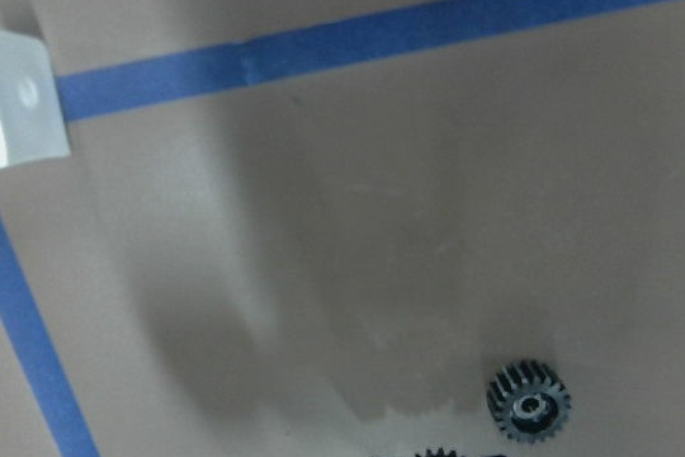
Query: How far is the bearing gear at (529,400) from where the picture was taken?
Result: about 16.6 cm
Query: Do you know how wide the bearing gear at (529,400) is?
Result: about 2.1 cm
